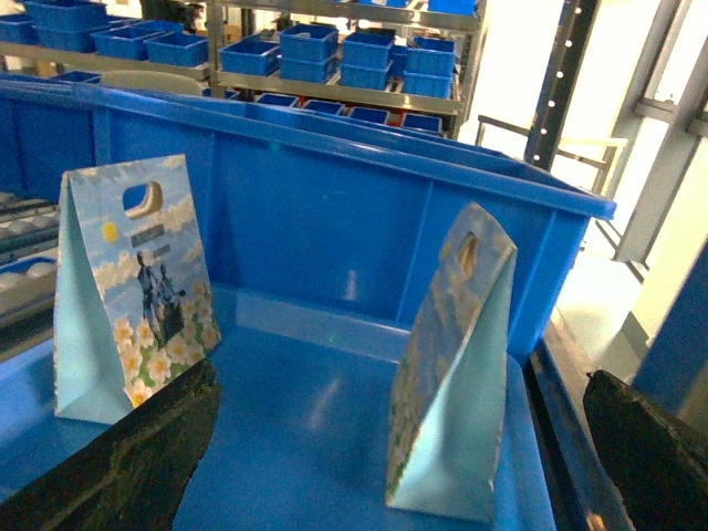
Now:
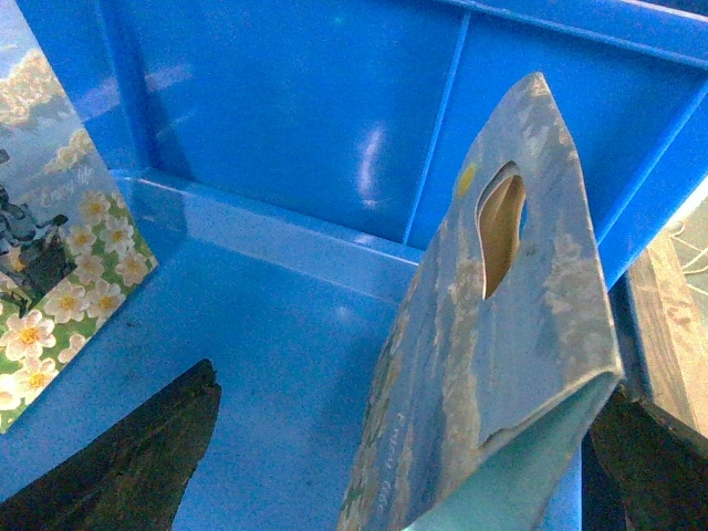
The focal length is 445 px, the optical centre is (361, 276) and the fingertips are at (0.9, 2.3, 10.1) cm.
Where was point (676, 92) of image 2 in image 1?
[539, 221]
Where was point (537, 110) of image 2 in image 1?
[476, 213]
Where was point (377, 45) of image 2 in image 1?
[373, 201]
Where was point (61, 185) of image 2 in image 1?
[186, 271]
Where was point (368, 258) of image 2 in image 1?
[373, 329]
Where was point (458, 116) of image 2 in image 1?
[429, 239]
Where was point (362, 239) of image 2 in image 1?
[367, 318]
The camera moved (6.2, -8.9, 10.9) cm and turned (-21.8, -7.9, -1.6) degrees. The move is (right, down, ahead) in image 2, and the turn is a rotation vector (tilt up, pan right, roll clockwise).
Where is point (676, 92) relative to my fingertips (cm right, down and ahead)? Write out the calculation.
Match in image 1: (539, 221)
Lens distortion: small
Corrected for the turn = (539, 221) rotated by (21.8, 7.9, 1.6) degrees = (651, 26)
Shift in y = 26 - 92 = -66 px
Pixels from centre = 26 - 276 = -250 px
Depth = (focal length * move down - pixels from centre * move ahead) / shift = (445 * (-8.9) - (-250) * 10.9) / (-66) = (-3960.5 - (-2725)) / (-66) = -1235.5 / (-66) = 18.7 cm
Right of the camera ~ 13.4 cm
Down from the camera ~ -7.9 cm
From the fingertips = (right, down, depth) - fingertips = (13.4, -7.9, 18.7) - (0.9, 2.3, 10.1) = (12.5, -10.2, 8.6) cm
Between the fingers? no
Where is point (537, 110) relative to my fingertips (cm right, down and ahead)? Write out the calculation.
Match in image 1: (476, 213)
Lens distortion: small
Corrected for the turn = (476, 213) rotated by (21.8, 7.9, 1.6) degrees = (572, 16)
Shift in y = 16 - 110 = -94 px
Pixels from centre = 16 - 276 = -260 px
Depth = (focal length * move down - pixels from centre * move ahead) / shift = (445 * (-8.9) - (-260) * 10.9) / (-94) = (-3960.5 - (-2834)) / (-94) = -1126.5 / (-94) = 12.0 cm
Right of the camera = (x - centre x) * depth / focal length = (537 - 361) * 12.0 / 445 = 4.7 cm
Down from the camera = (y - centre y) * depth / focal length = (110 - 276) * 12.0 / 445 = -4.5 cm
From the fingertips = (right, down, depth) - fingertips = (4.7, -4.5, 12.0) - (0.9, 2.3, 10.1) = (3.8, -6.8, 1.9) cm
Between the fingers? no
